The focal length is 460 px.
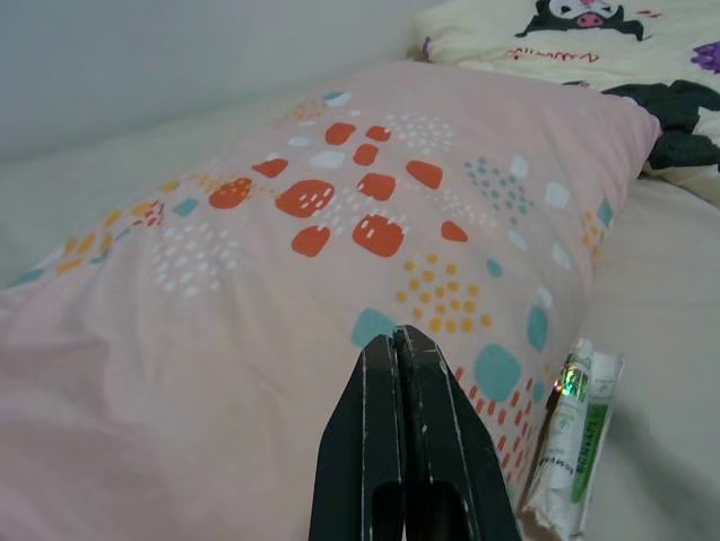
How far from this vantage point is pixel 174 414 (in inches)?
8.65

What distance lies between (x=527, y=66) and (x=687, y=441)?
629 mm

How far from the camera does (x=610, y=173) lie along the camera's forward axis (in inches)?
16.48

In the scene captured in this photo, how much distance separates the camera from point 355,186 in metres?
0.335

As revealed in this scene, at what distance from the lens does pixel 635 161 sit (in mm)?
461

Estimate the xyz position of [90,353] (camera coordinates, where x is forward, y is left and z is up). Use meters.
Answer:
(0.239, 0.138, -0.043)

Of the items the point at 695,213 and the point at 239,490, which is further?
the point at 695,213

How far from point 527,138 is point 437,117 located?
8.0 cm

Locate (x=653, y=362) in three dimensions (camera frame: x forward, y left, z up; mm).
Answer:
(350, -223, -70)

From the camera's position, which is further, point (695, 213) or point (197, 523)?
point (695, 213)

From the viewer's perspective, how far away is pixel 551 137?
41.4 centimetres

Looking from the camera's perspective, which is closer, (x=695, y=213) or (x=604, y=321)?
(x=604, y=321)

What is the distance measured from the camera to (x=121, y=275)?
0.274 metres

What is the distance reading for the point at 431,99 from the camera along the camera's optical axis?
1.446 ft

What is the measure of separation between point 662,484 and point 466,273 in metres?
0.180

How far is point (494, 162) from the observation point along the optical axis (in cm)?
37.6

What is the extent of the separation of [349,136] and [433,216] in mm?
114

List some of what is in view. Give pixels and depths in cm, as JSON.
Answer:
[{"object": "packet", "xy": [575, 435], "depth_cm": 29.4}]
